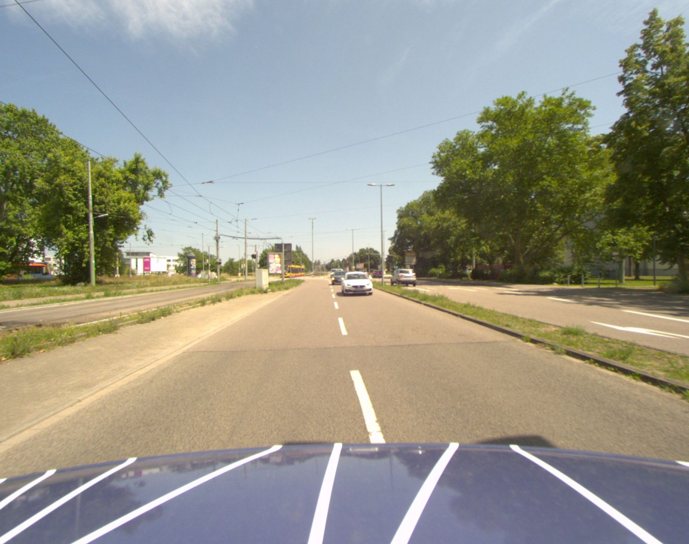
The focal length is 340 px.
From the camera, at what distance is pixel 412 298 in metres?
17.3

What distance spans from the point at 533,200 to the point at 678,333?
2842 cm

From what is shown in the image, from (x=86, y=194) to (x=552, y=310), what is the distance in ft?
120

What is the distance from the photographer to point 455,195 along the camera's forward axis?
3595 cm

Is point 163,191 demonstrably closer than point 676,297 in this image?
No

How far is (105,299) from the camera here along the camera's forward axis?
19.2m

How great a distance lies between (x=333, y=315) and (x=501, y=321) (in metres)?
5.74

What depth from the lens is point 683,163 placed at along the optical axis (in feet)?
62.6

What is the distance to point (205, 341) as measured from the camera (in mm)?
8378

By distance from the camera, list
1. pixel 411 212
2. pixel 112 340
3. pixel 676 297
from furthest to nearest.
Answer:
pixel 411 212
pixel 676 297
pixel 112 340

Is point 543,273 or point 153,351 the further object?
point 543,273

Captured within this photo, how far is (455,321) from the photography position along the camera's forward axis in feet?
35.0

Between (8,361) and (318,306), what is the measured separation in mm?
11457

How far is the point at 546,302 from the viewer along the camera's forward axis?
16.8 meters

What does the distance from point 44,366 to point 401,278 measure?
88.5 ft

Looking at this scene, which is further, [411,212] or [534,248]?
[411,212]

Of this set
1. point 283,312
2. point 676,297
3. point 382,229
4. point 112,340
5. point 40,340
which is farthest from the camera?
point 382,229

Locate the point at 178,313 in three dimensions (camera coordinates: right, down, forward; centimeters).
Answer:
(-609, 153, 1246)

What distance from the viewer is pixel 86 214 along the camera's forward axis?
31.1 meters

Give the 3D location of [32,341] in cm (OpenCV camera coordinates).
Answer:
(-628, 140, 678)

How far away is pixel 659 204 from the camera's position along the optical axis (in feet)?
67.8

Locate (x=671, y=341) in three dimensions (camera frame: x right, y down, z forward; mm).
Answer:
(7290, 1544, 7791)

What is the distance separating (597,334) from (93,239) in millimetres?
33009
